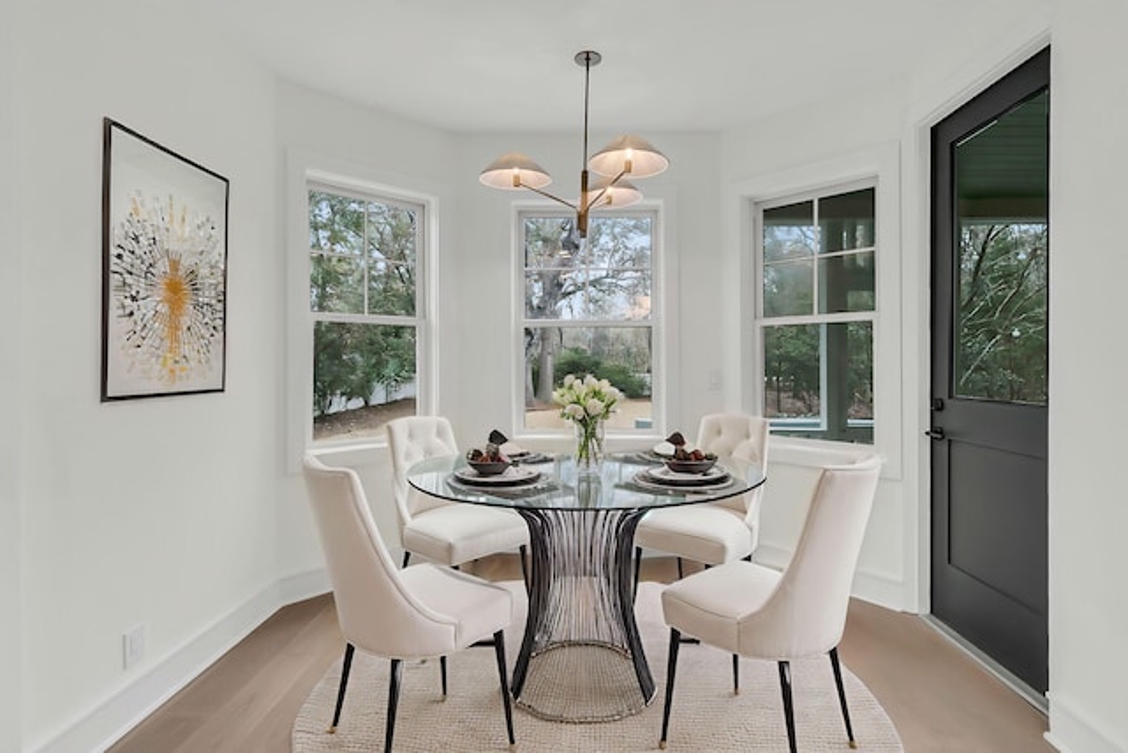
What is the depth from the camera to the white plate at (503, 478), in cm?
220.5
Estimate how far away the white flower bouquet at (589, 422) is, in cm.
238.7
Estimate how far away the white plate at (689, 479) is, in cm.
216.8
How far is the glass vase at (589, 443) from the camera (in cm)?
245.2
